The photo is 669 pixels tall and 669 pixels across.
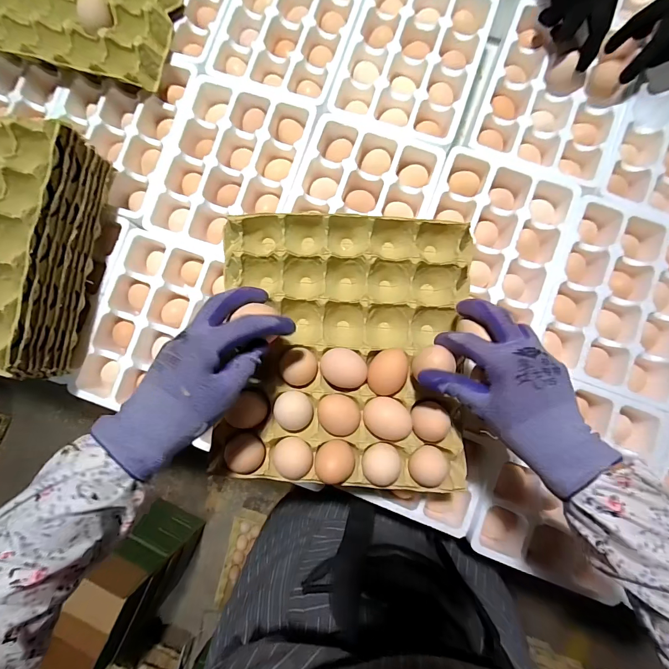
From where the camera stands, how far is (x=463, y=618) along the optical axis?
0.34m

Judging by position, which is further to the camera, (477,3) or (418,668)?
(477,3)

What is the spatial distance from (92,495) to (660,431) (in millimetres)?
614

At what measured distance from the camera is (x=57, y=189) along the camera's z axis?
1.301 feet

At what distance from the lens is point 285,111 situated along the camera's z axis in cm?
50.6

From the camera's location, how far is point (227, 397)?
0.27 meters

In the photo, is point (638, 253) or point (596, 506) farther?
point (638, 253)

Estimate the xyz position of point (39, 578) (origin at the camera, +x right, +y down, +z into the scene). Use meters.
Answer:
(-0.188, 0.155, 0.223)

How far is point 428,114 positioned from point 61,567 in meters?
0.64

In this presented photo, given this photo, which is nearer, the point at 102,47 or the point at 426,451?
the point at 426,451

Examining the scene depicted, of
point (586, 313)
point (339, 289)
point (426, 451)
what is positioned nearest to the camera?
point (426, 451)

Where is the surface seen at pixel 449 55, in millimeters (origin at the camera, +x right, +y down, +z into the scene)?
(172, -415, 519)

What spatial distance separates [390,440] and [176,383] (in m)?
0.22

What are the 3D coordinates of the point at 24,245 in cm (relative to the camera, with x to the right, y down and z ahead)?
(-33.3, -9.5, 37.5)

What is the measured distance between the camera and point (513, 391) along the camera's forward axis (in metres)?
0.27

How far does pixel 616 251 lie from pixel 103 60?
740mm

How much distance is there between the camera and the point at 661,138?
481 mm

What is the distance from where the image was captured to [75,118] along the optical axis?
1.702ft

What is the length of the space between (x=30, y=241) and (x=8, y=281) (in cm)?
5.5

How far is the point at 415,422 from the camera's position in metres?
0.37

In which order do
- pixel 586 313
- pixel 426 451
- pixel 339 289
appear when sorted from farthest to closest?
pixel 586 313
pixel 339 289
pixel 426 451

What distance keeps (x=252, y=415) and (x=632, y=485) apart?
323mm

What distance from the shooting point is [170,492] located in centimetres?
134.7
